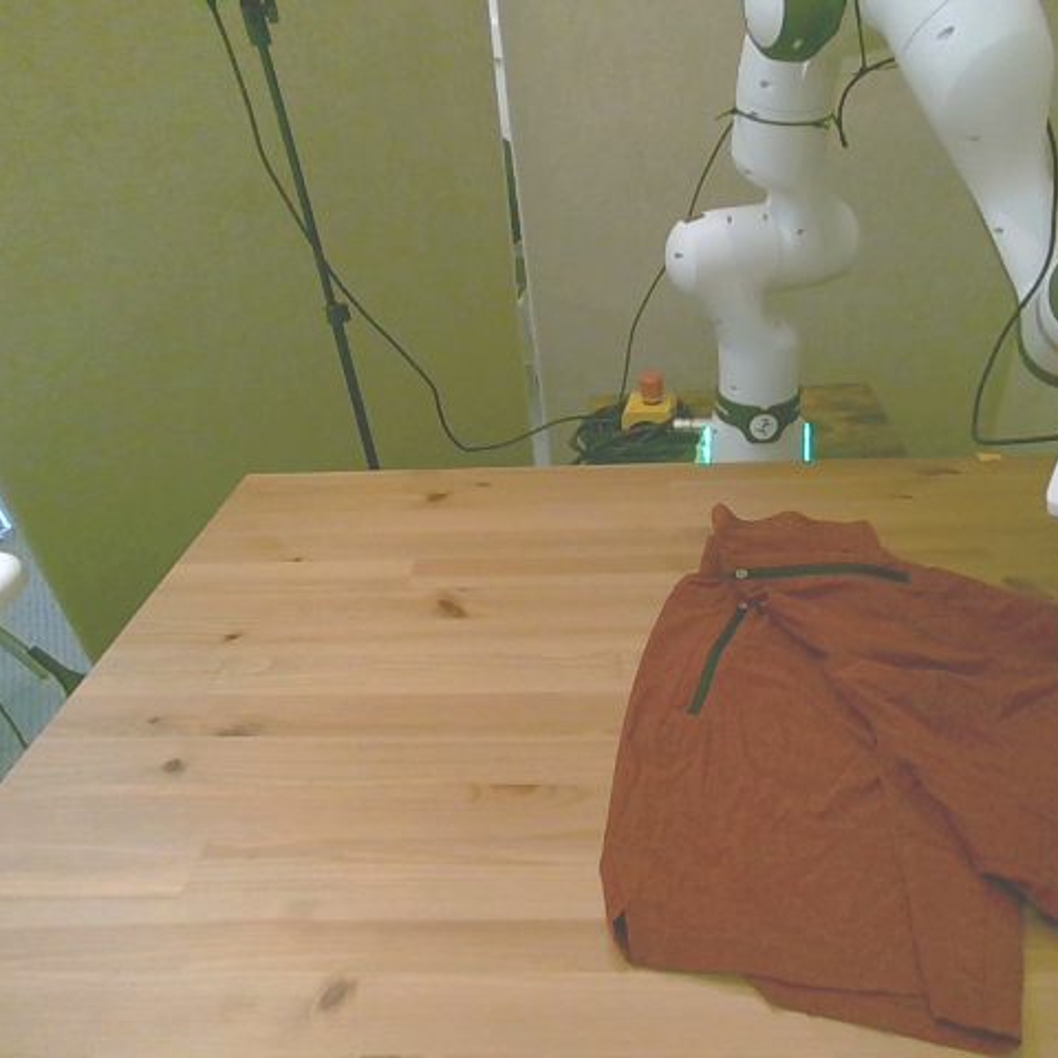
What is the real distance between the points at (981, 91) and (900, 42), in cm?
8.6
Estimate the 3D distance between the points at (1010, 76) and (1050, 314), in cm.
19.1
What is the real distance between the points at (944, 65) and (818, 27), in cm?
13.8
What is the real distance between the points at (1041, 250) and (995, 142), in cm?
10.4
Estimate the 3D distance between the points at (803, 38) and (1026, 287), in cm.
30.1
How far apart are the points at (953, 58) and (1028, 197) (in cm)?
14.8
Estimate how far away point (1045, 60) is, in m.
0.676
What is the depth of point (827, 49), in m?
0.810
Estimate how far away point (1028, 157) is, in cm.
74.1
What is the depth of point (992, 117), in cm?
69.9
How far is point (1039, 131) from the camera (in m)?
0.726
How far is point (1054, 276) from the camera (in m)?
0.655
